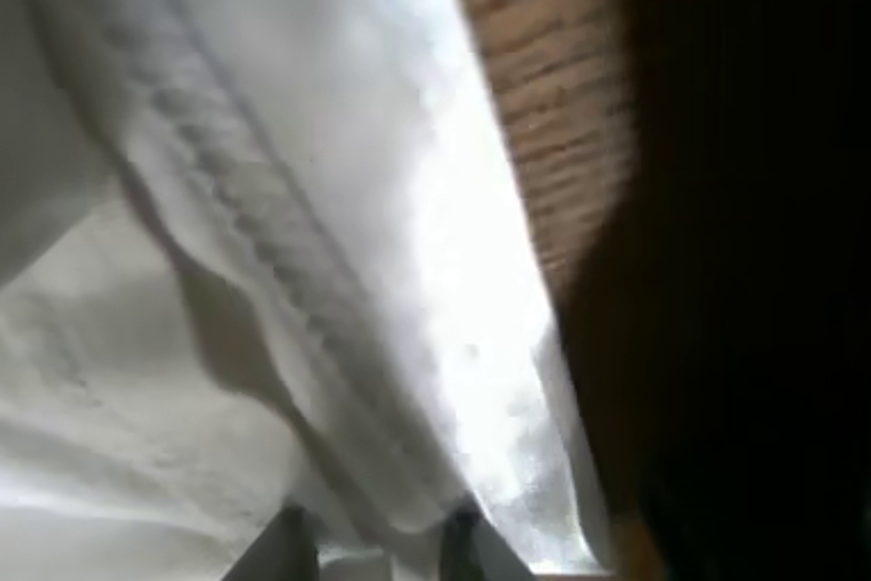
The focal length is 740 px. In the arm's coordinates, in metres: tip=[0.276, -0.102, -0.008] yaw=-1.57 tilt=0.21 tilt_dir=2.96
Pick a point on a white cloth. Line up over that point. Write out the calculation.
White cloth: at (101, 292)
Going straight down, the gripper lands at: (377, 502)
Error right in the image ~ -0.031 m
Error up in the image ~ 0.033 m
Image right, in the arm's axes = (cos(yaw), sin(yaw)) = (cos(-1.57), sin(-1.57)) = (0.001, -1.000)
Image up, in the arm's axes = (-sin(yaw), cos(yaw)) = (1.000, 0.001)
Move = error right * image right + error up * image up = -0.031 * (0.001, -1.000) + 0.033 * (1.000, 0.001) = (0.033, 0.031) m
New position = tip + move = (0.276, -0.102) + (0.033, 0.031) = (0.309, -0.071) m
Length of the move = sqrt(0.033**2 + 0.031**2) = 0.045 m
Lined up already (within 0.02 m)? 0.045 >= 0.02, so no
